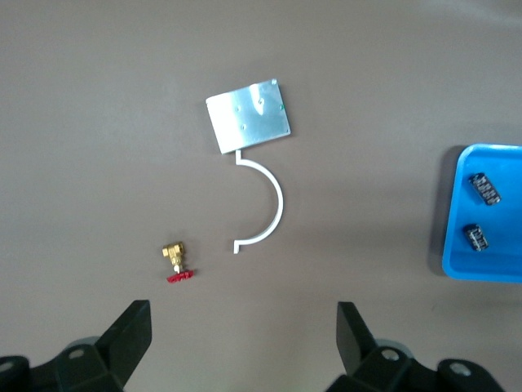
> Does the metal plate at (x=247, y=114) exceed the width that fits between gripper fingers opened to 3 inches?
1: No
2: Yes
2
> To get the small dark component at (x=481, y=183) over to the metal plate at (x=247, y=114), would it have to go right or left in the image?
1: right
2: left
2
> Looking from the small dark component in the image, is the metal plate at (x=247, y=114) up or down?
1: down
2: up
2
